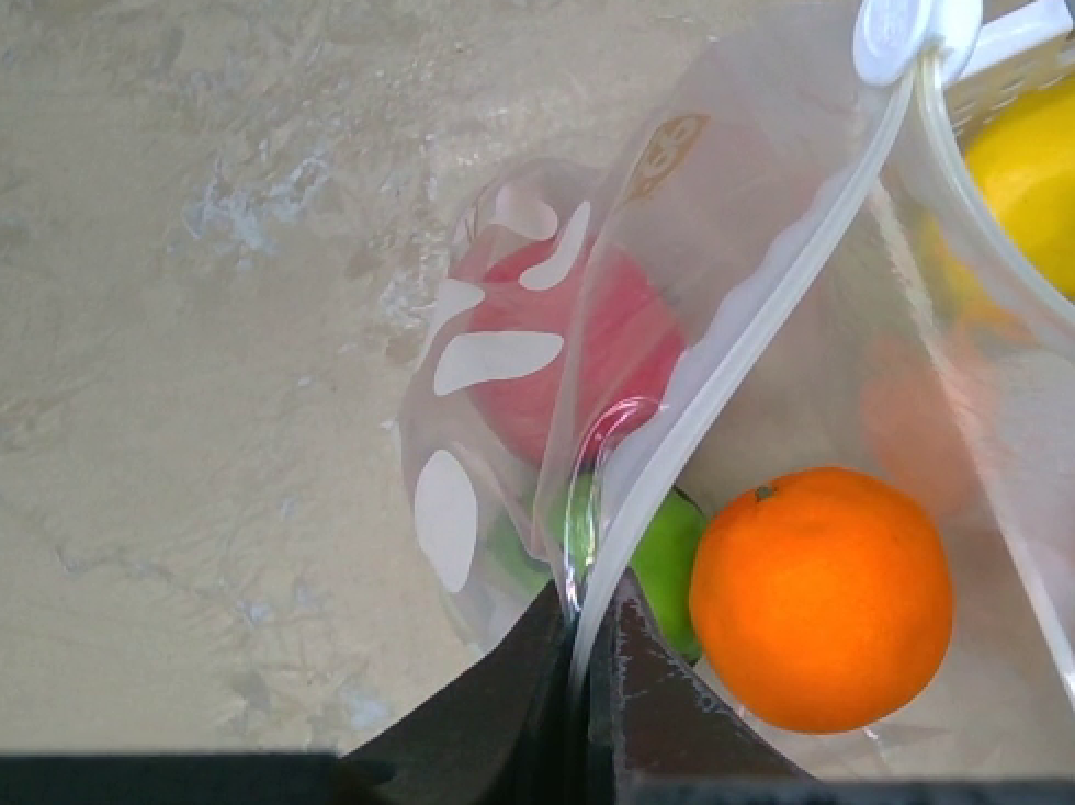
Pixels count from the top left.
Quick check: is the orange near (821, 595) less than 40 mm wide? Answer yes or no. No.
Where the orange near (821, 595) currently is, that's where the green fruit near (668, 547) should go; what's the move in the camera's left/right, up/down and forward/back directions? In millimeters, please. right 39, then down 8, then back 35
